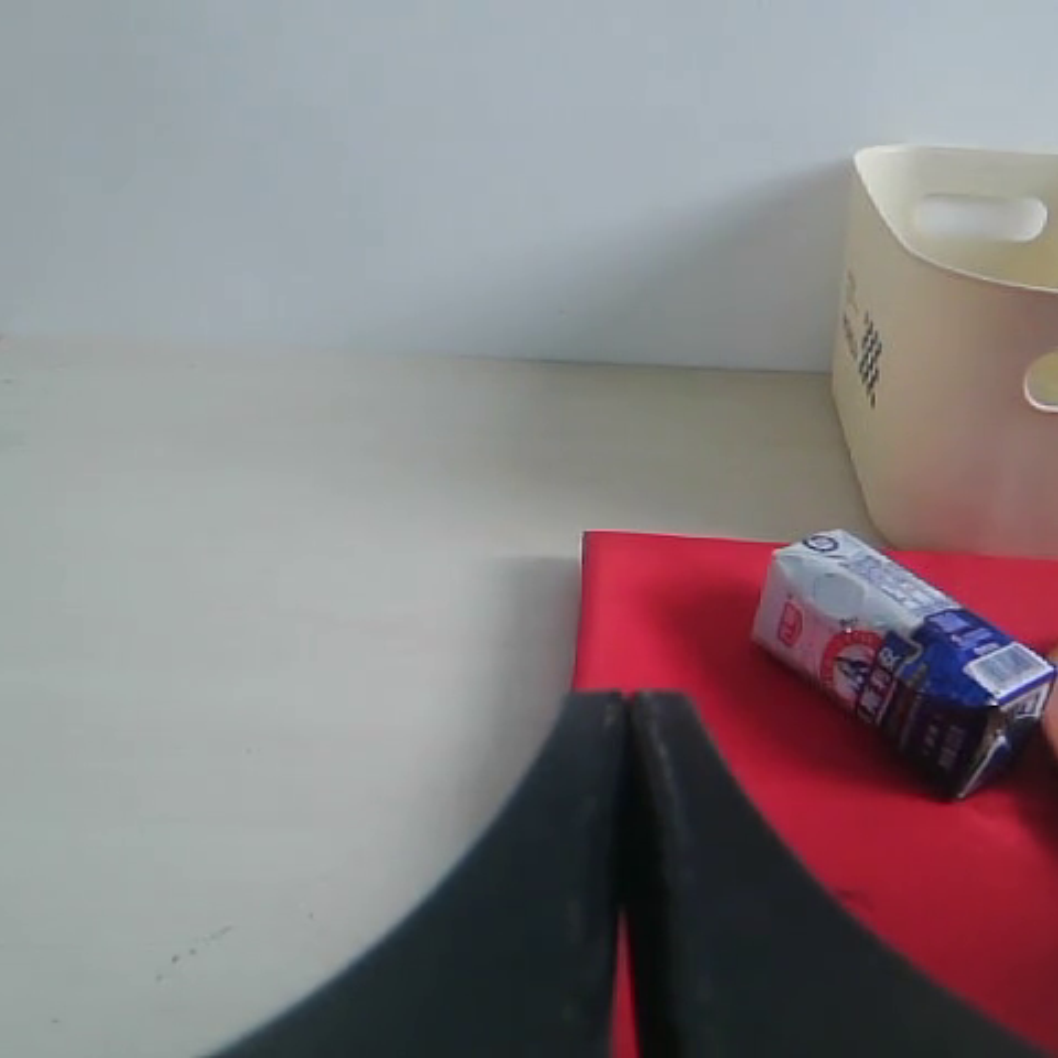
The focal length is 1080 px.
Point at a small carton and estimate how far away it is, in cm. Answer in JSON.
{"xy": [900, 664], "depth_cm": 37.2}
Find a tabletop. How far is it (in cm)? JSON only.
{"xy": [214, 664], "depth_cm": 43.6}
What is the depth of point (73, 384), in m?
0.64
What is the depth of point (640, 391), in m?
0.68
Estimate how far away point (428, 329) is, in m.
0.69
